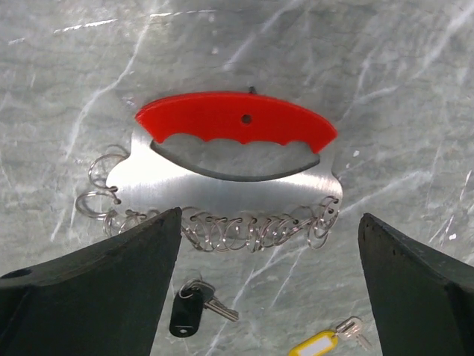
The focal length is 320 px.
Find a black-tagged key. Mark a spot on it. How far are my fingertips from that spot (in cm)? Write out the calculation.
Where the fingertips would meet: at (268, 216), depth ≈ 14.9 cm
Black-tagged key: at (186, 311), depth ≈ 24.0 cm
Forward = object depth - fingertip depth = 24.0 - 14.9 = 9.1 cm
Right of the fingertips ≈ -6.5 cm
Down from the fingertips ≈ 8.2 cm
Total distance = √(forward² + right² + down²) = √(9.1² + (-6.5)² + 8.2²) = 13.9 cm
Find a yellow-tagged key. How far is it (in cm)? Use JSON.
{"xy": [325, 339], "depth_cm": 28.6}
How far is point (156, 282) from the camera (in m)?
0.120
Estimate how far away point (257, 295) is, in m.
0.253
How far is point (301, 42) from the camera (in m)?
0.184
